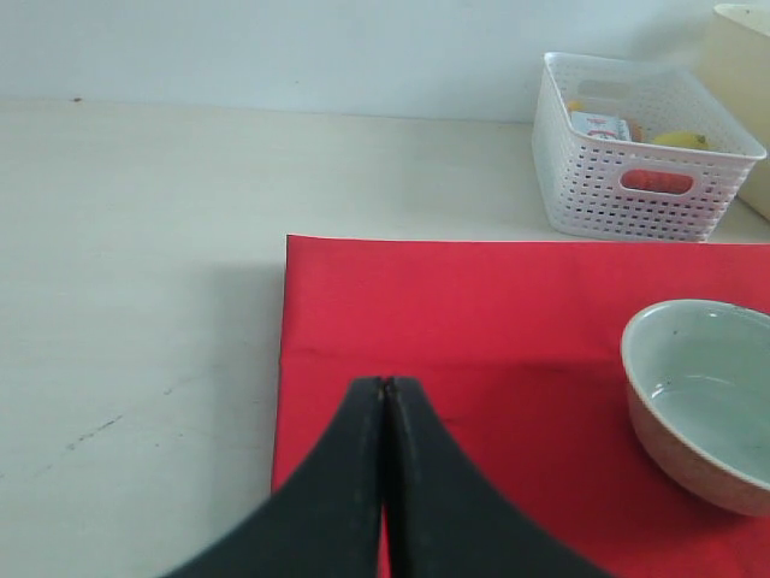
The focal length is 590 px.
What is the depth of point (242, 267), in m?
0.426
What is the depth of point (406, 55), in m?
0.628
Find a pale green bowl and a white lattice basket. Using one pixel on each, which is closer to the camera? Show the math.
Pale green bowl: at (704, 399), depth ≈ 34.2 cm
White lattice basket: at (638, 158), depth ≈ 44.3 cm
Depths: 34.2 < 44.3
Closer to the camera: pale green bowl
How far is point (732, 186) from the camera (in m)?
0.448
